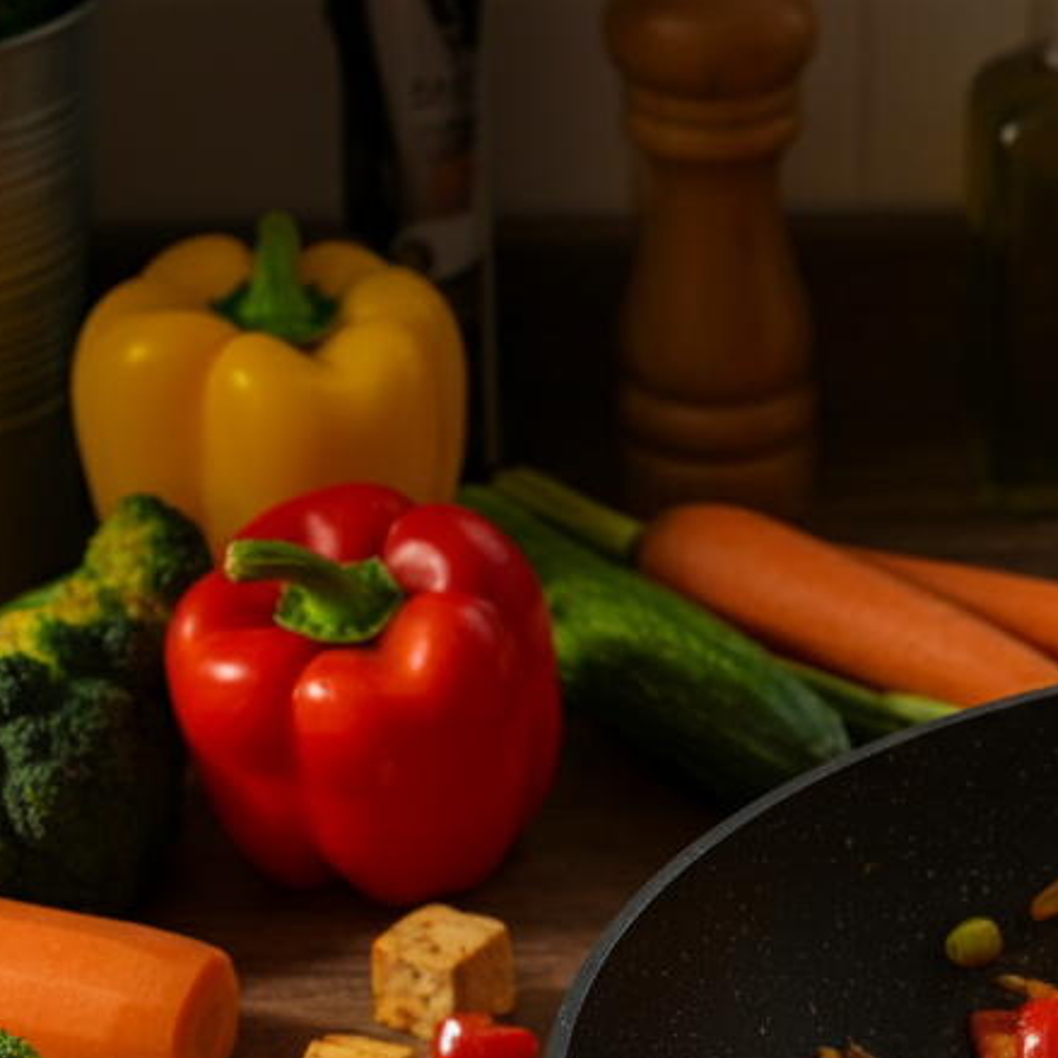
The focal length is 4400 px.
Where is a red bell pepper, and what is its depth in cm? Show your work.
Position in the image: (369, 690)
Opposite edges: (304, 497), (432, 892)
Size in the image = √((432 - 304)² + (892 - 497)²) = 415 px
True size ≈ 10.0 cm
Distance = focal length × true size / size in the image = 4400 × 10.0 / 415 = 106.0 cm
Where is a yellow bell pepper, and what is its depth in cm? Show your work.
Position in the image: (268, 379)
Opposite edges: (75, 389), (466, 365)
Size in the image = √((466 - 75)² + (389 - 365)²) = 392 px
True size ≈ 10.0 cm
Distance = focal length × true size / size in the image = 4400 × 10.0 / 392 = 112.2 cm
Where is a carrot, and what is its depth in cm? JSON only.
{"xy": [835, 603], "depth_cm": 115.4}
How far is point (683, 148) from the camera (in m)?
1.165
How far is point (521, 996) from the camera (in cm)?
104.5
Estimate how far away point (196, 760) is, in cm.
107.0
